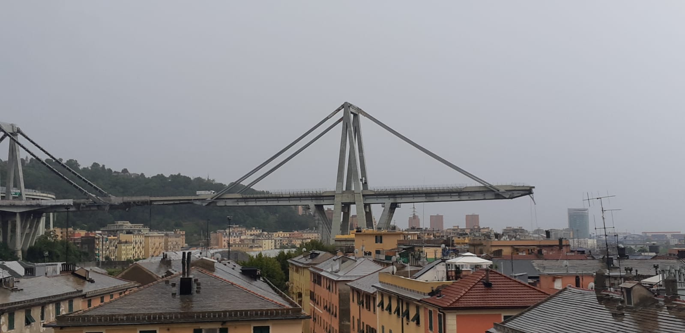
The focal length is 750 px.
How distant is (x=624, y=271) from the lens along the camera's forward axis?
1344 inches

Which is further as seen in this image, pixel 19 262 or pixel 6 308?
pixel 19 262

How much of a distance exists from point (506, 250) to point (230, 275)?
35.2 m

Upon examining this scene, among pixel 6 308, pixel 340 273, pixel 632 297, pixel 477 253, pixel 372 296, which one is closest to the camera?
pixel 632 297

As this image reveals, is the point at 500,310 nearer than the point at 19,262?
Yes

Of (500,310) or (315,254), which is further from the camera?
(315,254)

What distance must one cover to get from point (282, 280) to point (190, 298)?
146 ft

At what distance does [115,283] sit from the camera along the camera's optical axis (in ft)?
133

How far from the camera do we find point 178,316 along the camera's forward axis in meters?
21.3

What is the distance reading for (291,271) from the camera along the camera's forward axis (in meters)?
69.6

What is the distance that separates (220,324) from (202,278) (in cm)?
310

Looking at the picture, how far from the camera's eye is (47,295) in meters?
32.0

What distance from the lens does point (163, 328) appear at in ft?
70.0

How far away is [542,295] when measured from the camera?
2345cm

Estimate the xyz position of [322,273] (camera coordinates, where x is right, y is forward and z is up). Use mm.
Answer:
(-1269, 48344, -6867)

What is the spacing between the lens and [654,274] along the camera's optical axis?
34750mm

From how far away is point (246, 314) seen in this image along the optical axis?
21531 millimetres

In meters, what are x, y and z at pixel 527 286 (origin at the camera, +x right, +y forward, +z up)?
(5.95, 24.12, -3.85)

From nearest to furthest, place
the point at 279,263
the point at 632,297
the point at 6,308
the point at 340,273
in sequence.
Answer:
the point at 632,297 → the point at 6,308 → the point at 340,273 → the point at 279,263

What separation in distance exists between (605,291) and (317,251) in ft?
164

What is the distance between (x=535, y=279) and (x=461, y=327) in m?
14.6

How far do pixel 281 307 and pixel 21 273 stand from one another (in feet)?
127

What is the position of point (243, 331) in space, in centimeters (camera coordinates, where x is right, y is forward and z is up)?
(-286, 2169, -475)
